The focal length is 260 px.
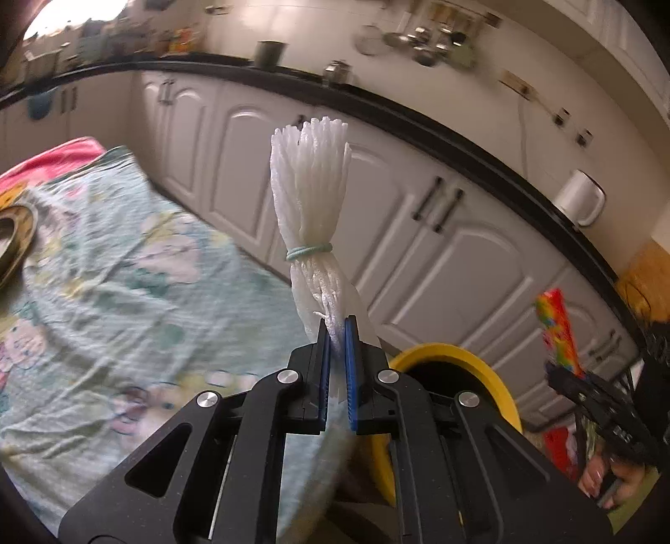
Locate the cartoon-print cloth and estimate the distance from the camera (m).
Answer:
(126, 272), 0.197 m

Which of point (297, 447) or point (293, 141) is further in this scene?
point (297, 447)

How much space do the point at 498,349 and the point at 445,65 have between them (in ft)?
3.710

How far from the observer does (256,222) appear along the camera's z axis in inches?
34.47

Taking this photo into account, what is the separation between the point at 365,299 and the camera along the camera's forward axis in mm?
821

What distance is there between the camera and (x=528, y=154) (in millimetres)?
787

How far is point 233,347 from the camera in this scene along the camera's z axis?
198mm

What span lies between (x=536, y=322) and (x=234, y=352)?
2.584 ft

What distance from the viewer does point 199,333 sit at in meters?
0.193

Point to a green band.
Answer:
(309,251)

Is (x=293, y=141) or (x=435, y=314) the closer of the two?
(x=293, y=141)

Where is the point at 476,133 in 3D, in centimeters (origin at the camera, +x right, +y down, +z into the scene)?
(60.2, -56.7, 87.0)

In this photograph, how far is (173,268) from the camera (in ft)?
0.744

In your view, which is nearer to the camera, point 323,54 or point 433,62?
point 433,62

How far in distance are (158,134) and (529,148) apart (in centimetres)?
169.4

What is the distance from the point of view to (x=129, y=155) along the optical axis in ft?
1.120

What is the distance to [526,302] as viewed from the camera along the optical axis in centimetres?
57.3

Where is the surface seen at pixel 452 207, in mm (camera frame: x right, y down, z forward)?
(281, -142, 561)

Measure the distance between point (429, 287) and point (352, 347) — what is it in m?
0.661
